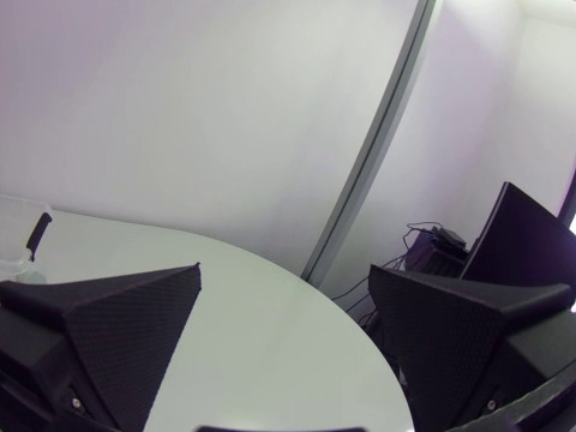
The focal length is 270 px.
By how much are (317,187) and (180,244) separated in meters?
0.50

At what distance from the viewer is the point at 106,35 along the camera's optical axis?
44.6 cm

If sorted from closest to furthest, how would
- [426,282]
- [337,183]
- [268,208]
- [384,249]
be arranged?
[426,282]
[268,208]
[337,183]
[384,249]

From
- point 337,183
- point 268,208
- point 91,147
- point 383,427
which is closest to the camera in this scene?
point 383,427

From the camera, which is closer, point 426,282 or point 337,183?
point 426,282

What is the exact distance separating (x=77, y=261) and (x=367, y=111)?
39.19 inches

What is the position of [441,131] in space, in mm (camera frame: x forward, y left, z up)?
(1128, -743, 401)

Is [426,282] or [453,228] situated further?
[453,228]

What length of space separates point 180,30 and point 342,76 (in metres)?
0.51

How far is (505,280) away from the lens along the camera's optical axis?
2.256 ft

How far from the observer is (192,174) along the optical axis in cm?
75.8

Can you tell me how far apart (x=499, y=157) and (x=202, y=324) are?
1.88 m

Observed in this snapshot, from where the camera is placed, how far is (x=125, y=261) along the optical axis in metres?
0.59

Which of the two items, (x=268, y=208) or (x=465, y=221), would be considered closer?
(x=268, y=208)

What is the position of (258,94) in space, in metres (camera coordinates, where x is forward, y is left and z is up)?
(0.716, 0.084, 0.344)

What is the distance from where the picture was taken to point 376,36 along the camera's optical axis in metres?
0.75

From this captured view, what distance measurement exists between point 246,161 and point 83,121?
1.637 ft

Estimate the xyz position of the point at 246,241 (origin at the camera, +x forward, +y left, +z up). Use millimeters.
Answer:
(956, 146, -92)

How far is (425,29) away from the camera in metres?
0.52

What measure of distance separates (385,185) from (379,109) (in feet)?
1.78

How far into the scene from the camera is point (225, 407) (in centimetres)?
37.6

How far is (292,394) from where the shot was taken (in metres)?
0.45

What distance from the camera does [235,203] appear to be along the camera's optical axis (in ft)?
2.83
